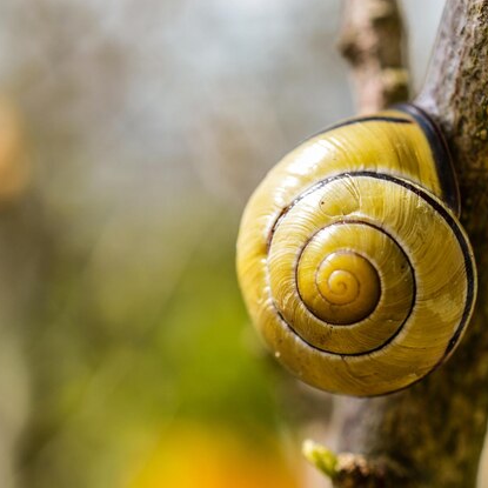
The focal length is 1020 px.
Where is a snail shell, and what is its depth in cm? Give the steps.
Location: (359, 255)
Edge pixels: (345, 392), (378, 114)
Span in the image = sqrt((378 - 345)^2 + (392 - 114)^2) = 280 px
Actual span ≈ 2.1 cm
Distance = focal length * actual span / span in the image = 1020 * 2.1 / 280 = 7.7 cm
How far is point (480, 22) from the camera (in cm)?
7.2
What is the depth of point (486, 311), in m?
0.084
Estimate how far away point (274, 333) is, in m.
0.082
